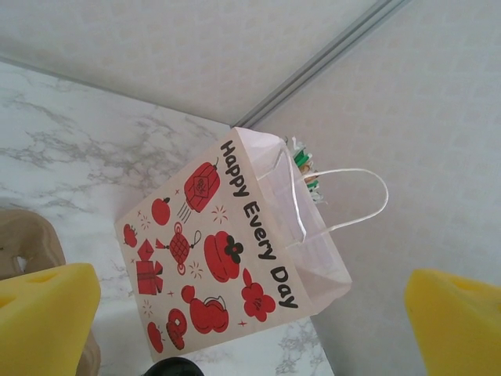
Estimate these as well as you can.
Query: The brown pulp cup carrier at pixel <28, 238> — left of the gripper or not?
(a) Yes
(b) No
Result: a
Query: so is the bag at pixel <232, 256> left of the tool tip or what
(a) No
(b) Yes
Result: b
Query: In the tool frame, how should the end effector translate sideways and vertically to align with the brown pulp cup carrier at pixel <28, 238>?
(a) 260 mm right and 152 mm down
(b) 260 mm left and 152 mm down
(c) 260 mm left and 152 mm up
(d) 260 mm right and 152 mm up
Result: b
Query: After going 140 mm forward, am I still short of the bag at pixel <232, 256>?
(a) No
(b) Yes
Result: b
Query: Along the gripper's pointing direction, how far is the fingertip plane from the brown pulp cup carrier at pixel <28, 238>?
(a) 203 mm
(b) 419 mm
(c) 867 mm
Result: a
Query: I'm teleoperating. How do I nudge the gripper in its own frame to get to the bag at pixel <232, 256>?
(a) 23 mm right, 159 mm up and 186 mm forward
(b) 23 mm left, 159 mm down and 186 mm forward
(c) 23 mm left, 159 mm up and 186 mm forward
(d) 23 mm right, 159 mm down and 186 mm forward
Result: b
